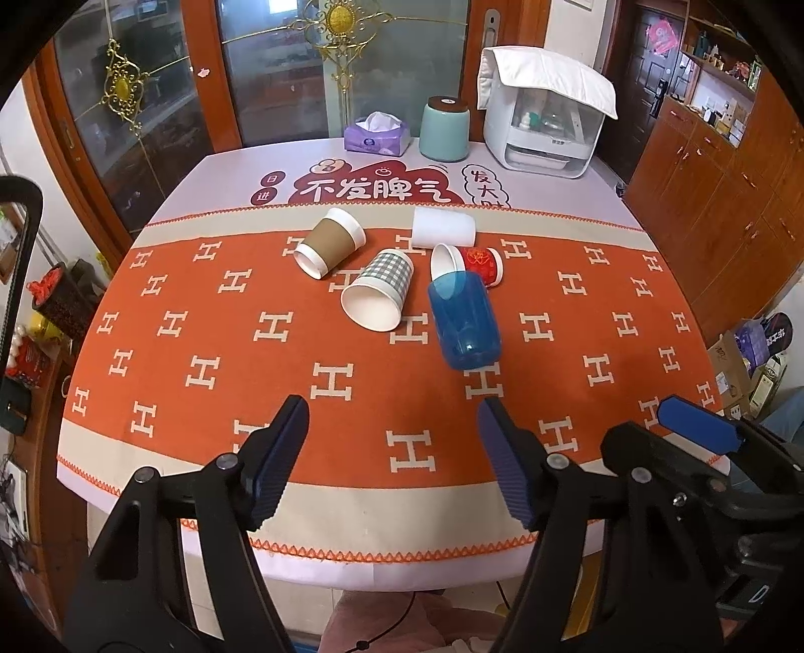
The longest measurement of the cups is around 11.8cm.
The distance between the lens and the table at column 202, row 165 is 67.5cm.
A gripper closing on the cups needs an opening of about 7.0cm.
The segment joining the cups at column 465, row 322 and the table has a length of 83.2cm.
